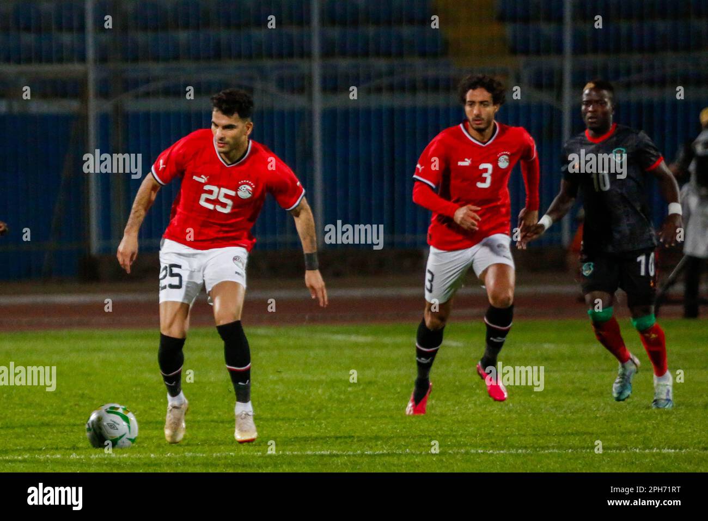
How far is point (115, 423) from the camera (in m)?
7.29
